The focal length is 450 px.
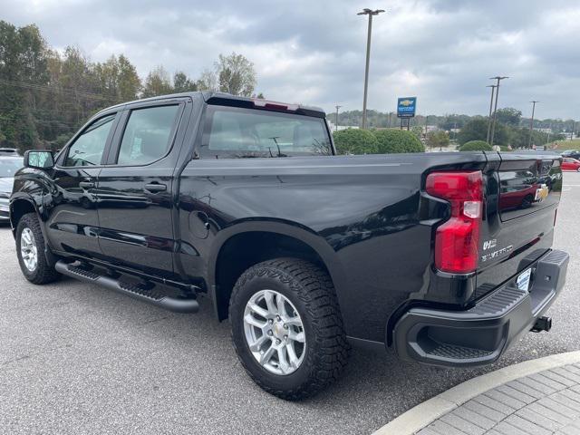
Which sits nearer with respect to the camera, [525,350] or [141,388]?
[141,388]

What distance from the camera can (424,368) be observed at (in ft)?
10.6

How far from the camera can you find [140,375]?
3098 mm

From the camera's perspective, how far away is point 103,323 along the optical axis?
159 inches

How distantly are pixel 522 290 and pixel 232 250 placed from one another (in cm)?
180

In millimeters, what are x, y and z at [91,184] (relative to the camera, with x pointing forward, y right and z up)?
(3957, -1739, 290)

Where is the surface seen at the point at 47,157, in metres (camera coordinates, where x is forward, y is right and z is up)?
(4.54, -2.44, 0.61)

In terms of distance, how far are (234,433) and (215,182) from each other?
1.52m

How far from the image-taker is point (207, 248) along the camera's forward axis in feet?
10.1

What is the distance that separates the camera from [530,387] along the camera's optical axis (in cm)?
289

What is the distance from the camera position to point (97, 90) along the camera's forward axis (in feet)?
197

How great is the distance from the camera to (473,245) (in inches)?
84.0

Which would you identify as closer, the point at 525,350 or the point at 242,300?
the point at 242,300

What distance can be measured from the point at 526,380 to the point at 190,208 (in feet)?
8.29

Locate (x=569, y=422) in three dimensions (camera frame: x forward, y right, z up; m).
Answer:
(2.50, 1.55, -1.14)

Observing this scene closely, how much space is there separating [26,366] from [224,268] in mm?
1595

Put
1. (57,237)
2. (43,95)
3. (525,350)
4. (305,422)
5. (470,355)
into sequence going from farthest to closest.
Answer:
1. (43,95)
2. (57,237)
3. (525,350)
4. (305,422)
5. (470,355)

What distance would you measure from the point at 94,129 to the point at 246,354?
8.89ft

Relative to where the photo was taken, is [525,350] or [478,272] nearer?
[478,272]

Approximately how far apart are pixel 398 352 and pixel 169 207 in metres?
1.88

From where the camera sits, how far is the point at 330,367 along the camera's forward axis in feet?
8.35

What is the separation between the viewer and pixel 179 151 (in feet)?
10.8

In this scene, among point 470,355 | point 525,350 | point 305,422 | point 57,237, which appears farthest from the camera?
point 57,237
